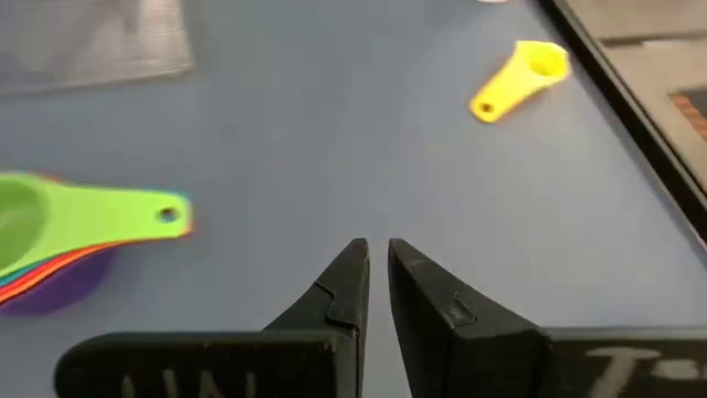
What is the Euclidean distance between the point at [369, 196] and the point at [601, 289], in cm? 20.3 cm
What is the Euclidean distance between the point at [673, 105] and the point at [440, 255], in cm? 205.3 cm
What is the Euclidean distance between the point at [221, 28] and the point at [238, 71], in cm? 6.2 cm
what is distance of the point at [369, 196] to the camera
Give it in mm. 299 mm
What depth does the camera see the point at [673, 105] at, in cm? 166.5 cm
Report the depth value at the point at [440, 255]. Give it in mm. 284 mm
